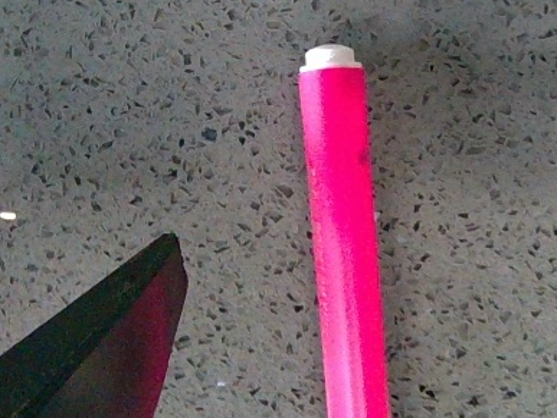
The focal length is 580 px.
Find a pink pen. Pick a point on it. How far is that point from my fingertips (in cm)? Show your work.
Where the fingertips would meet: pixel (406, 254), depth ≈ 10.0 cm
Pink pen: pixel (334, 107), depth ≈ 13.1 cm
Ahead = object depth - fingertip depth = 13.1 - 10.0 = 3.1 cm
Right of the fingertips ≈ -1.4 cm
Down from the fingertips ≈ -2.7 cm
Distance = √(ahead² + right² + down²) = √(3.1² + (-1.4)² + (-2.7)²) = 4.3 cm
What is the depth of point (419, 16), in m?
0.144
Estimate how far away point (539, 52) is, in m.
0.143
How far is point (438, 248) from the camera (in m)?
0.144
